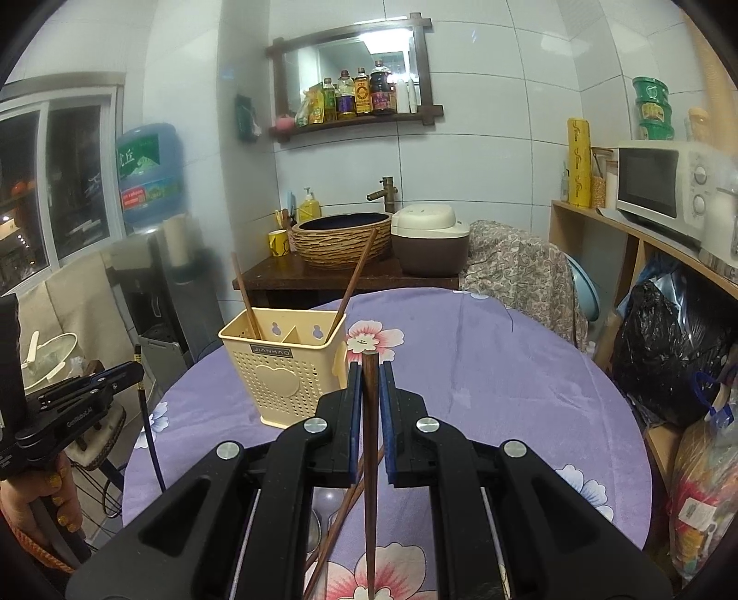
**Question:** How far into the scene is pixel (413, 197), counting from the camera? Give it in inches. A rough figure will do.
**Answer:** From where the picture was taken, pixel (413, 197) is about 46 inches away.

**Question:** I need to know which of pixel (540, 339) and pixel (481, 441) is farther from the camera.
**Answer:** Of pixel (540, 339) and pixel (481, 441), the more remote from the camera is pixel (540, 339).

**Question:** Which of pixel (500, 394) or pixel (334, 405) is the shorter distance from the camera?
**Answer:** Between pixel (500, 394) and pixel (334, 405), the one that comes first in depth is pixel (334, 405).

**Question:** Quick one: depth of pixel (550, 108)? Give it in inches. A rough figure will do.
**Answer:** Along the camera's viewing axis, pixel (550, 108) is 33 inches out.

